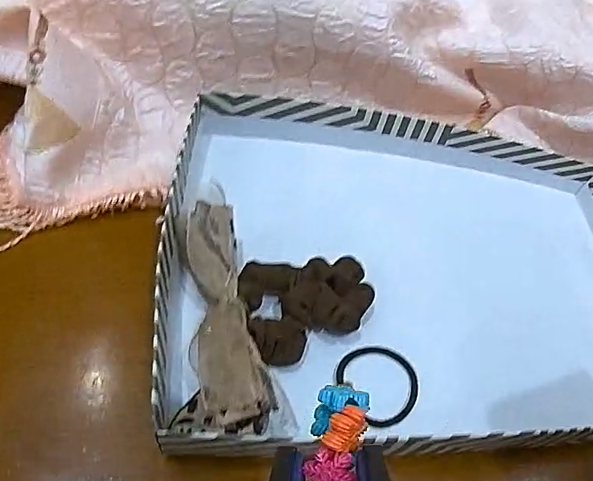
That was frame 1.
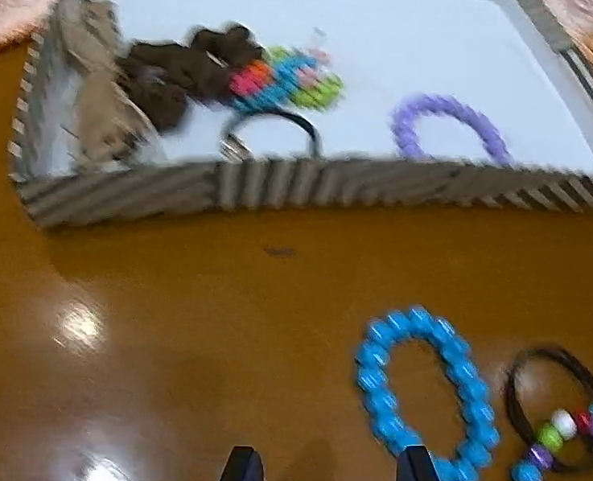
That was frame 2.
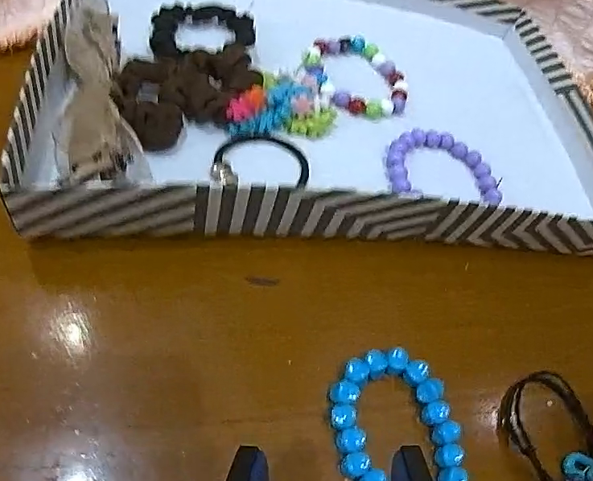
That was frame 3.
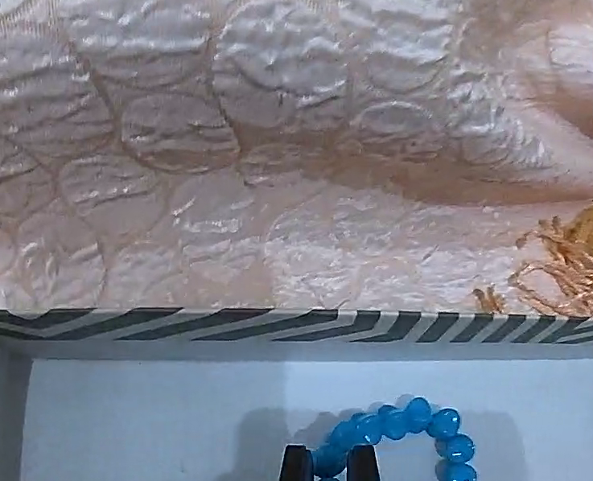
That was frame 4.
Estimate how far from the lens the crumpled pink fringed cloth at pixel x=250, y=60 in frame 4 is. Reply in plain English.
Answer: Approximately 9.9 cm.
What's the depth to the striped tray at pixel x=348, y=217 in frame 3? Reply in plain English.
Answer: Somewhere near 20.4 cm.
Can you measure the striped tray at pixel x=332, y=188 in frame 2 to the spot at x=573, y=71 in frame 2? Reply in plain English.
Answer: Around 22.7 cm, point to point.
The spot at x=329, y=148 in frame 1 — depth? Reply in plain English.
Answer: Roughly 35.7 cm from the viewpoint.
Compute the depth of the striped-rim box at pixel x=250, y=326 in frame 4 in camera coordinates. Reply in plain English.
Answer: Maybe 12.4 cm.
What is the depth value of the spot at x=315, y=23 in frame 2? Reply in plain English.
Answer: I'd estimate 29.4 cm.
